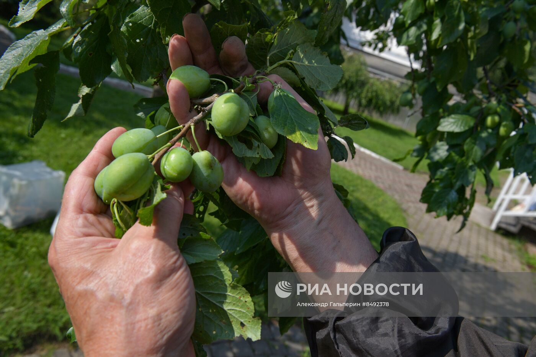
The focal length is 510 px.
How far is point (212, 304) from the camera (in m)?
0.361
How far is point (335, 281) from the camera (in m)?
0.437
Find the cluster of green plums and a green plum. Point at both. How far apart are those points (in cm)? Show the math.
Cluster of green plums: at (176, 159), depth ≈ 34.0 cm
Green plum: at (125, 178), depth ≈ 31.8 cm
Gap in the image plane ≈ 3.0 cm
Depth gap = 34.0 - 31.8 = 2.2 cm
Distance = √(gap in the image plane² + depth gap²) = √(3.0² + 2.2²) = 3.7 cm
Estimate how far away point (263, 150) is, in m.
0.374
